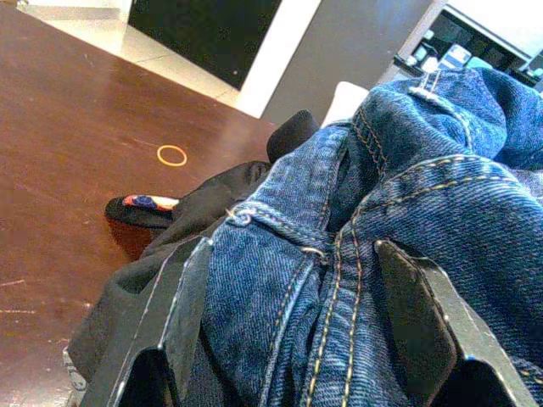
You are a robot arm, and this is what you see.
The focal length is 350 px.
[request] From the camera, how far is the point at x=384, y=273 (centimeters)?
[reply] 10.6
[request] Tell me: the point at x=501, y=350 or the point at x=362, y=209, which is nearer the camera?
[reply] point at x=501, y=350
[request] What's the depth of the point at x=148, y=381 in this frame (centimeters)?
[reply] 6.8
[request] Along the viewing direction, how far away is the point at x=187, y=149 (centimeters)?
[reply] 50.2
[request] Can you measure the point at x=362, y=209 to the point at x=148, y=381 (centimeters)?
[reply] 8.6
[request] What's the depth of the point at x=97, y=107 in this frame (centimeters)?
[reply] 46.7
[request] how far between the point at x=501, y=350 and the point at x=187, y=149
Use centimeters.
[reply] 48.0
